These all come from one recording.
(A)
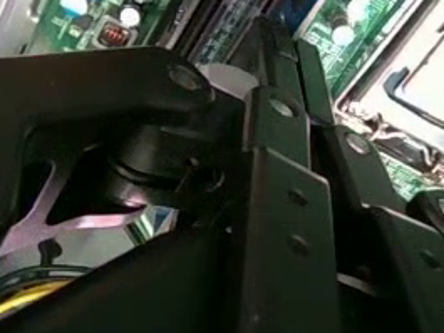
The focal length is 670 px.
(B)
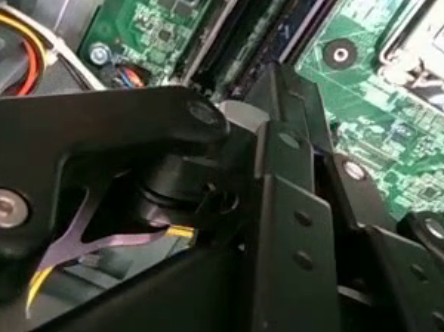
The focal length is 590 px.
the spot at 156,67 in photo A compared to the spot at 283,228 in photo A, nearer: The spot at 283,228 in photo A
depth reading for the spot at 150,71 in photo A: 11.5 cm
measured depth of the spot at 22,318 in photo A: 7.0 cm
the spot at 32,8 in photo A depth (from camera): 20.5 cm
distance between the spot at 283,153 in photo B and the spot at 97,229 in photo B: 3.8 cm
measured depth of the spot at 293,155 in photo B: 11.8 cm
